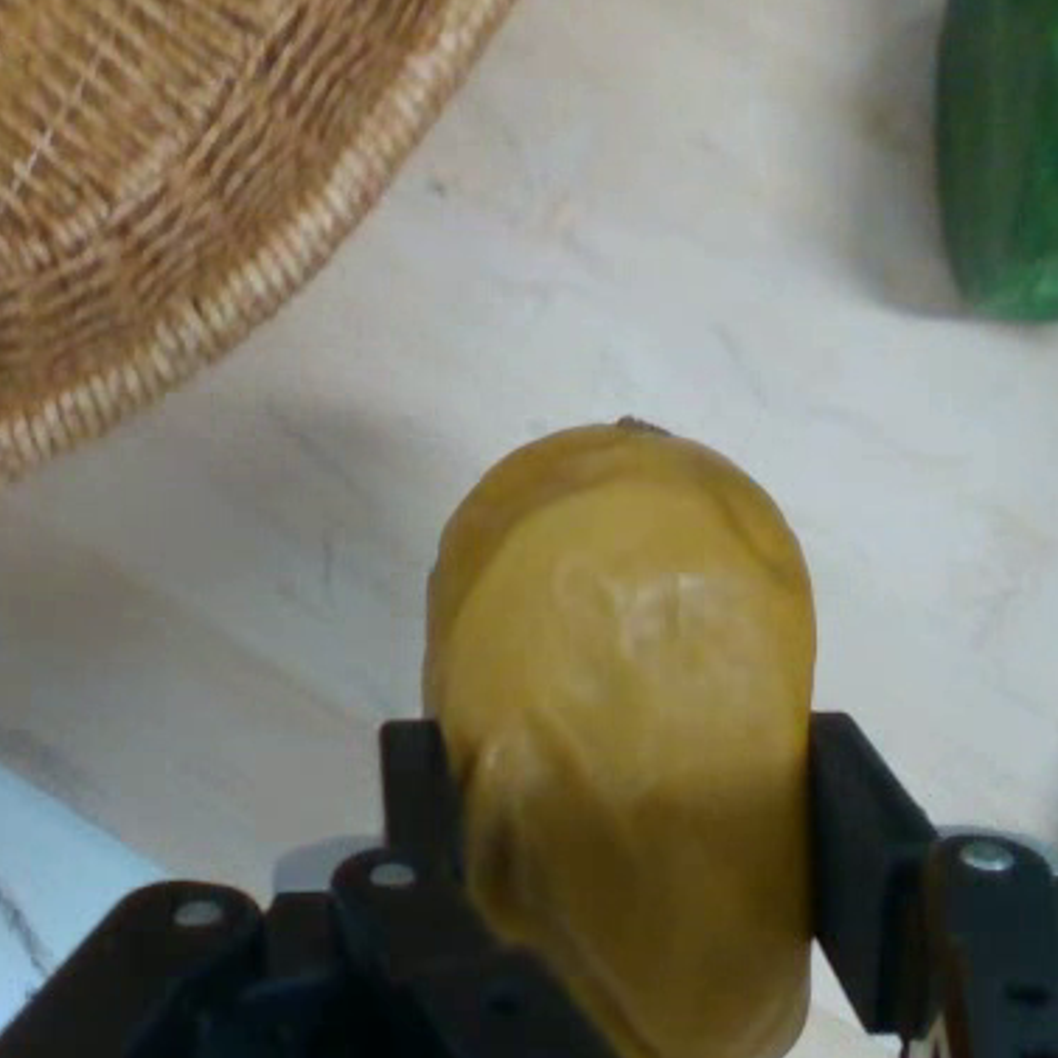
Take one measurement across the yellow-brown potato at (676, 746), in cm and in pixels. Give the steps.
Real span ≈ 3.9 cm
Opposite edges: (449, 742), (805, 749)
Span in pixels = √((805 - 449)² + (749 - 742)²) = 356 px
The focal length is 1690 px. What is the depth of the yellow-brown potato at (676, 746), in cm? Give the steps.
Depth = focal length × real span / span in pixels = 1690 × 3.9 / 356 = 18.5 cm
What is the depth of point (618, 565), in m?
0.184
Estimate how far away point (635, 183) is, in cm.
32.3
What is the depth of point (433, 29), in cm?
25.0
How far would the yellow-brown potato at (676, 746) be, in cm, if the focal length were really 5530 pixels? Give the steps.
Depth = focal length × real span / span in pixels = 5530 × 3.9 / 356 = 60.6 cm
